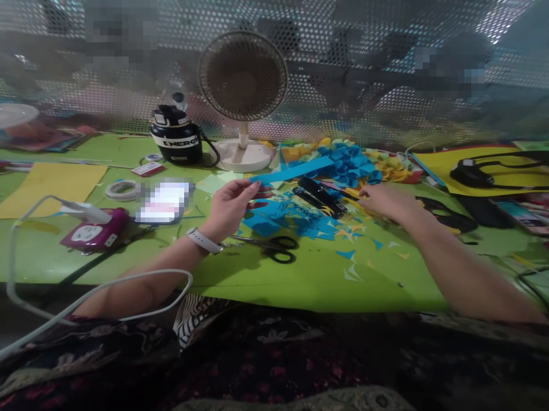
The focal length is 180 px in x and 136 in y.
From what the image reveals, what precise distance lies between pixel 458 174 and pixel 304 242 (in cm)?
57.6

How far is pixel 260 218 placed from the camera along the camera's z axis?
385 millimetres

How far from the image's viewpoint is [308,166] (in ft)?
1.713

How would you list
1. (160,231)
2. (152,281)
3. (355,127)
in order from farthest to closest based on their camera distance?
(355,127)
(160,231)
(152,281)

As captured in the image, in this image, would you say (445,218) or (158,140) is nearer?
(158,140)

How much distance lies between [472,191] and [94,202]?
980mm

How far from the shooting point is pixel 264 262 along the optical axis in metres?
0.311

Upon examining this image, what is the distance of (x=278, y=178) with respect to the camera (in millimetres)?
509

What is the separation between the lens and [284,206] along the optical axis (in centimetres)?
42.7

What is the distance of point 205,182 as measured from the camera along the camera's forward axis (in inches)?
17.99

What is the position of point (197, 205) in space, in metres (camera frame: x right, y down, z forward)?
(-0.179, -0.001, 0.400)

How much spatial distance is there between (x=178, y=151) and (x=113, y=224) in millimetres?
285

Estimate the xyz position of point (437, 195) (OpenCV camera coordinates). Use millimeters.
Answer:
(461, -37, 540)

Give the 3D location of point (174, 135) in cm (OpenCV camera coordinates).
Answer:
(-24.4, -22.6, 42.1)

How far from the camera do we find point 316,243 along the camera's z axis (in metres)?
0.362

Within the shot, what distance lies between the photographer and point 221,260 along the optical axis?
305 millimetres

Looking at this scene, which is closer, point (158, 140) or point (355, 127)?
point (158, 140)

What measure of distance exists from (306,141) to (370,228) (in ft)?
1.474

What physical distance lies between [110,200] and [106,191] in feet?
0.087

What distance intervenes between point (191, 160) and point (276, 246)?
1.255 feet

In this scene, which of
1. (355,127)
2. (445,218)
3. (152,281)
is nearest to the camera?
(152,281)

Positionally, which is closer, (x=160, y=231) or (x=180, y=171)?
(x=160, y=231)

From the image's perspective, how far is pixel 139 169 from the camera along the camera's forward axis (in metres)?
0.446
